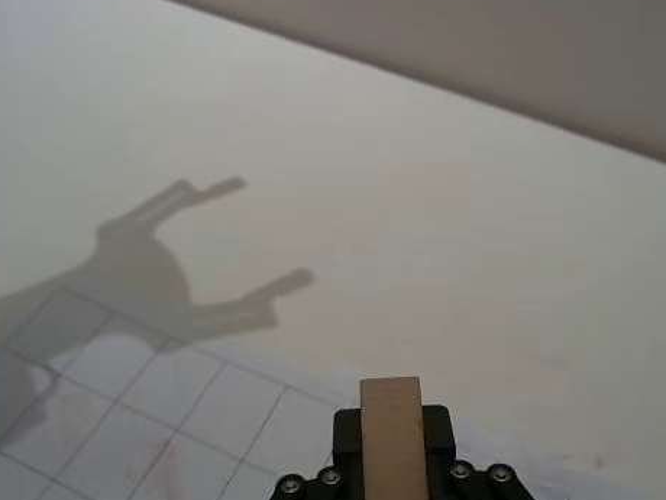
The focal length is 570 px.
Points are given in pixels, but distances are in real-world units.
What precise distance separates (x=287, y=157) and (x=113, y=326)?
5.56 inches

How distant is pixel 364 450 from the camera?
0.15 metres

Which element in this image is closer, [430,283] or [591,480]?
[591,480]

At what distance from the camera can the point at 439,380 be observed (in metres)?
0.26

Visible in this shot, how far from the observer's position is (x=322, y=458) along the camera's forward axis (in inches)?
9.53

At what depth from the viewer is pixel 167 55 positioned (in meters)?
0.42

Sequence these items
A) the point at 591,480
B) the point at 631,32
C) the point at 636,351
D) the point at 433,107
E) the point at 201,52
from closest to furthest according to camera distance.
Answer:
the point at 591,480
the point at 636,351
the point at 631,32
the point at 433,107
the point at 201,52

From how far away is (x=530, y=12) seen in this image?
357 mm

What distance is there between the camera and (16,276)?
31.5cm

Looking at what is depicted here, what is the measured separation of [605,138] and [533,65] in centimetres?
6.9

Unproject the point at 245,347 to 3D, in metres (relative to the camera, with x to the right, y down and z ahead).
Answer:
(-0.042, 0.048, 0.280)

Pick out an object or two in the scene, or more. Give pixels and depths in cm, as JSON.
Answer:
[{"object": "paper", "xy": [117, 452], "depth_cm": 25.0}, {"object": "stamp", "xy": [394, 458], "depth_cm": 14.7}]

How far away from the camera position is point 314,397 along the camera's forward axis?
26.1 cm

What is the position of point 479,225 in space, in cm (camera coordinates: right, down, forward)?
(8.2, -1.4, 31.5)

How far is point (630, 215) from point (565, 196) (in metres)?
0.04

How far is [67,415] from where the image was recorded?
0.863 feet

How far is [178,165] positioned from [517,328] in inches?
8.72

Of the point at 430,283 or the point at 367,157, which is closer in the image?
the point at 430,283
